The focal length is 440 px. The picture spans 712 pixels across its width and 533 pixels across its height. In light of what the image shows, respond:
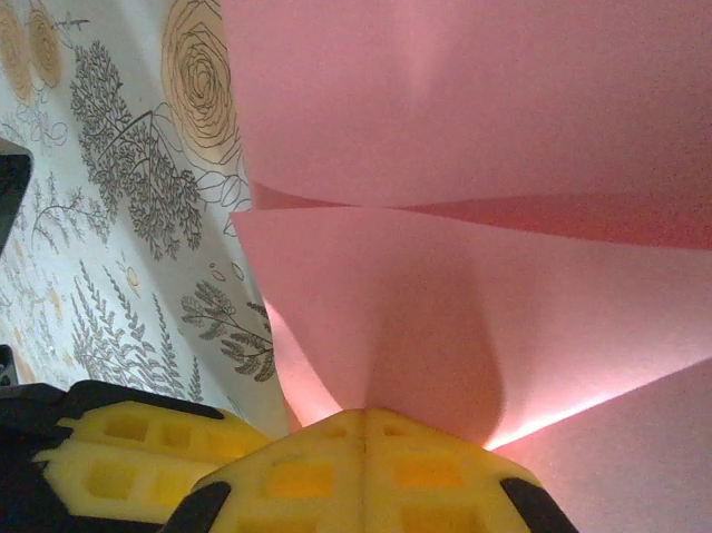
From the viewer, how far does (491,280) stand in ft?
0.215

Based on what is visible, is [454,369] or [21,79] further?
[21,79]

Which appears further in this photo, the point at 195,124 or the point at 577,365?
the point at 195,124

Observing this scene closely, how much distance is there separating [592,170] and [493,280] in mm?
20

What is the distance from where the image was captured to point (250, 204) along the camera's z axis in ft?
0.335

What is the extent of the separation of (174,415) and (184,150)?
0.230ft

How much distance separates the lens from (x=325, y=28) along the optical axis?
7.4cm

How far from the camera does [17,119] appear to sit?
0.205m

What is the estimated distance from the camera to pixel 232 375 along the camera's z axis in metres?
0.131

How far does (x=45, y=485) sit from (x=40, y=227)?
194 mm

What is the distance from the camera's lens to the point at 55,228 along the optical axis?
21.3cm

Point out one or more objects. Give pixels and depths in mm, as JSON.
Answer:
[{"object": "paper", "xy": [467, 111], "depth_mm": 62}]

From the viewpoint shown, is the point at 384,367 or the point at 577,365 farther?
the point at 384,367

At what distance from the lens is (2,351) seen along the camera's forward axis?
0.132 meters

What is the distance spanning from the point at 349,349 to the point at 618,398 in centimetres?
4.9

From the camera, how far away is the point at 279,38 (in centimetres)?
8.1

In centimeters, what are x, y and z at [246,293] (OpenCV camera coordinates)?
(-2.8, 0.7, 11.4)

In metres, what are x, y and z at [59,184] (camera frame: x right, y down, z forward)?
(-0.130, -0.036, 0.190)
